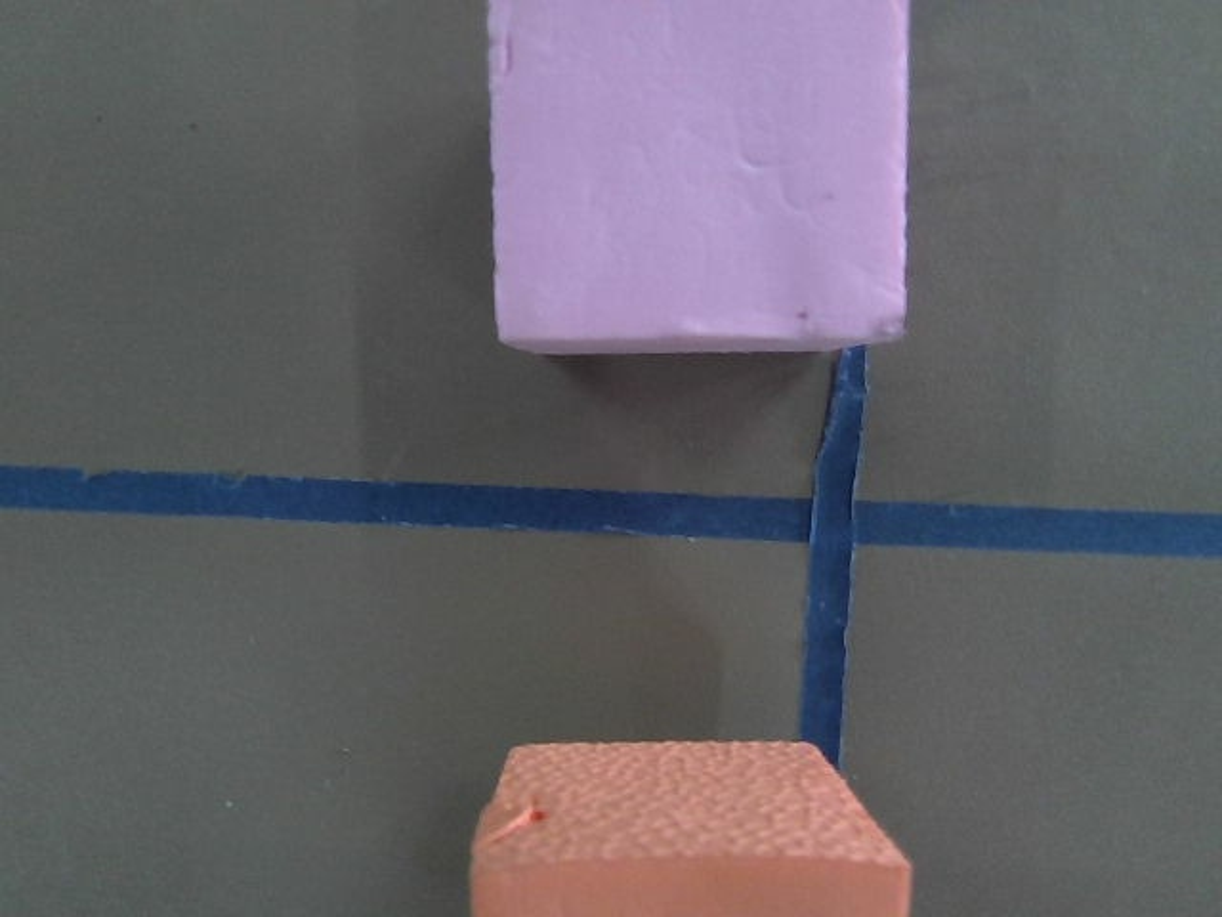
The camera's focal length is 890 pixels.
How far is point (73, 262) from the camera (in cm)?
19.4
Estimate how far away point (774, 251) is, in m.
0.133
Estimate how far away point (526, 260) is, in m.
0.134
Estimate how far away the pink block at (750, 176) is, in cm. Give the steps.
Physical size: about 6.1 cm
Opposite edges: (495, 176), (904, 176)
Size in the image = 904 - 495 = 409 px
Distance = focal length * physical size / size in the image = 890 * 6.1 / 409 = 13.3 cm
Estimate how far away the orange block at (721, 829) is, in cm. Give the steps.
Physical size: about 6.0 cm
Opposite edges: (478, 829), (881, 829)
Size in the image = 881 - 478 = 403 px
Distance = focal length * physical size / size in the image = 890 * 6.0 / 403 = 13.3 cm
